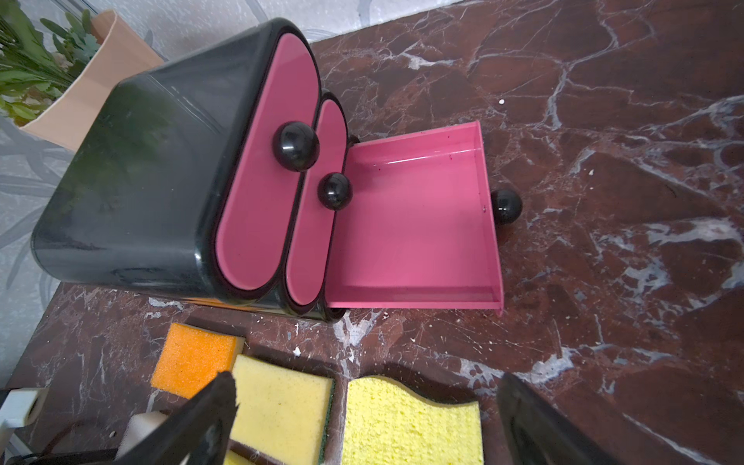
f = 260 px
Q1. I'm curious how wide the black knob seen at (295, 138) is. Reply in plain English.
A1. Just about 2.9cm.

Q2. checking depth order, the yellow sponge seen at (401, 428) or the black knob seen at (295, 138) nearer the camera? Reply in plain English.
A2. It looks like the black knob is nearer.

